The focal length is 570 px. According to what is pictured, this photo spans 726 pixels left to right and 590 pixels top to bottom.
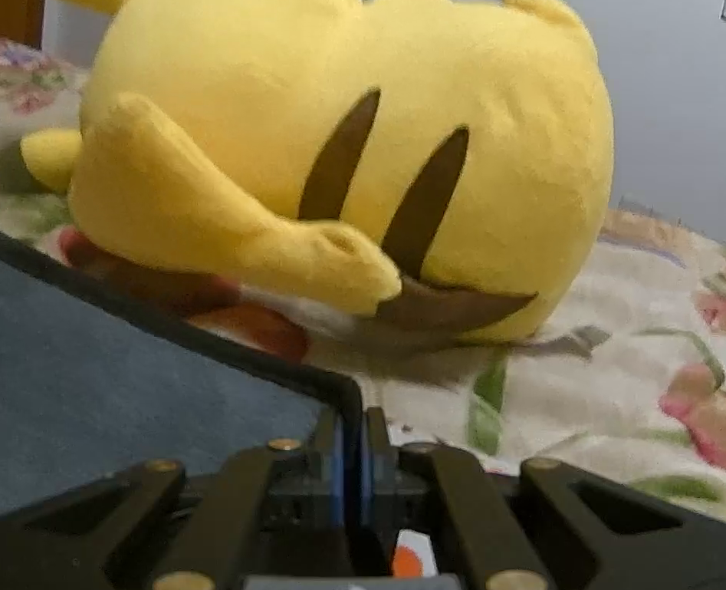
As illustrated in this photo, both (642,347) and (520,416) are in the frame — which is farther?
(642,347)

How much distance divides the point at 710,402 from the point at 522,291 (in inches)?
8.03

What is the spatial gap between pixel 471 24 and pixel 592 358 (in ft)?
0.82

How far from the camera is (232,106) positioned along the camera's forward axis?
31.1cm

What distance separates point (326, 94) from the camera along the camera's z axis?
0.32 metres

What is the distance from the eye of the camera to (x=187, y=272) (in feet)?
1.16

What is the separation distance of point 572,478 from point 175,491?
0.06m

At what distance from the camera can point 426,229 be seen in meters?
0.31

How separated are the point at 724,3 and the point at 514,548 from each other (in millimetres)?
1428

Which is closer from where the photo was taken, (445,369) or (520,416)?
(520,416)

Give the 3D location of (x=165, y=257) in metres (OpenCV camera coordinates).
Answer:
(-0.111, -0.021, 0.306)

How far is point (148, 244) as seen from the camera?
0.986 ft

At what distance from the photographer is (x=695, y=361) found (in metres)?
0.42

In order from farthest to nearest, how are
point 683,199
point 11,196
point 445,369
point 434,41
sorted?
point 683,199 → point 11,196 → point 445,369 → point 434,41

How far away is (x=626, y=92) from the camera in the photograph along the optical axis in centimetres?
117.1

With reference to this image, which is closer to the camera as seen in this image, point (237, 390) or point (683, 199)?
point (237, 390)

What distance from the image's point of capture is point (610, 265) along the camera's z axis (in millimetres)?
524

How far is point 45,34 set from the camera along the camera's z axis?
147.5cm

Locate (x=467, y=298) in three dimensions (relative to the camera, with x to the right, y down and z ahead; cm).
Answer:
(6.0, 0.2, 32.2)

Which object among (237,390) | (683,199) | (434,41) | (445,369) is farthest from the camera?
(683,199)

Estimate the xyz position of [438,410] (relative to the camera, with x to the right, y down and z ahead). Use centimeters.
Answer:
(4.6, 6.9, 33.6)

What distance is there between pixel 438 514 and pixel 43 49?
6.435 ft

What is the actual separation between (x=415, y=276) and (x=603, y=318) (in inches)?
8.26
